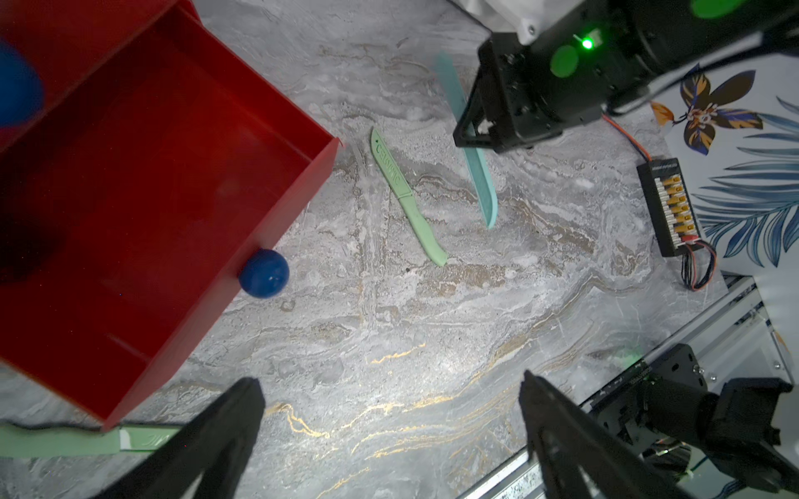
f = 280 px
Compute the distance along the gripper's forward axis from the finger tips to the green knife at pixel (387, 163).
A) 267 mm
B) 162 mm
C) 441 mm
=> A)
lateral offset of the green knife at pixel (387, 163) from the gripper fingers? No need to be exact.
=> left 7 mm
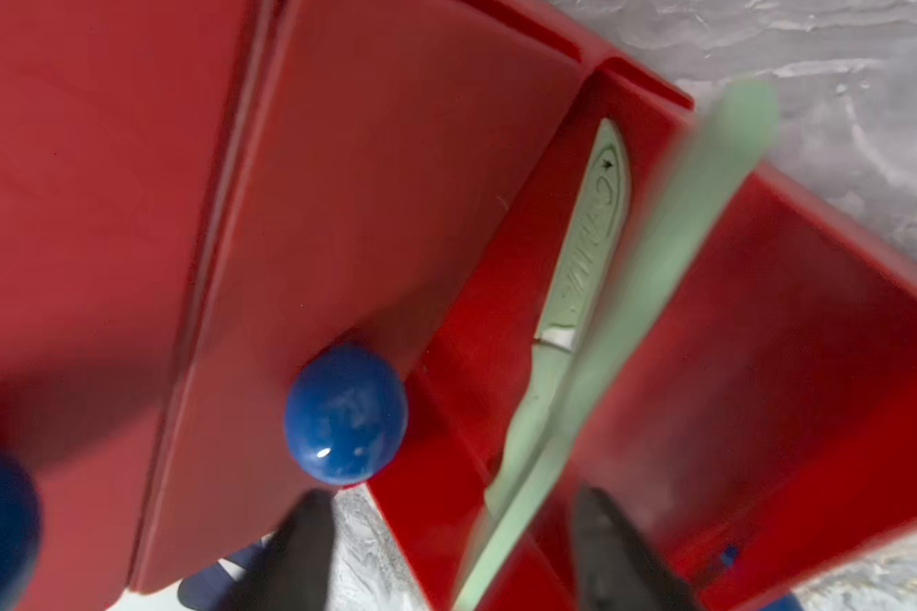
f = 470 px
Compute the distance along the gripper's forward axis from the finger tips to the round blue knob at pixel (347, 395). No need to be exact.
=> 19 mm
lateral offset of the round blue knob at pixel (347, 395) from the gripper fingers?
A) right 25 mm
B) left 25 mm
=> B)
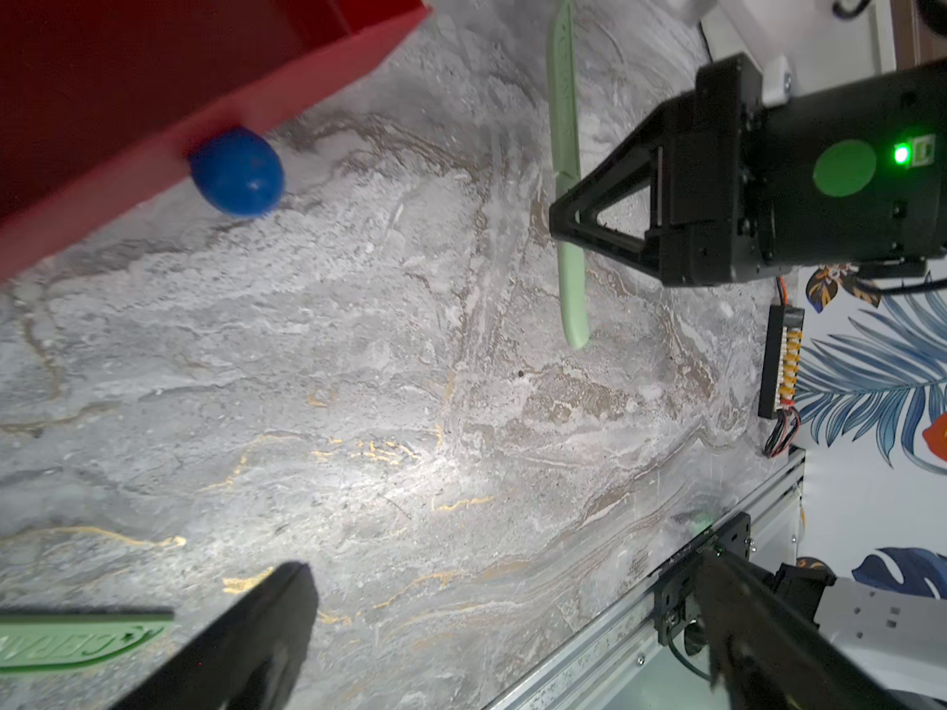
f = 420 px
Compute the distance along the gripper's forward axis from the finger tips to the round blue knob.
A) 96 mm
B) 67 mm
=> A)
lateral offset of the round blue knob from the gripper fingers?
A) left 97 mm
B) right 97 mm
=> A)
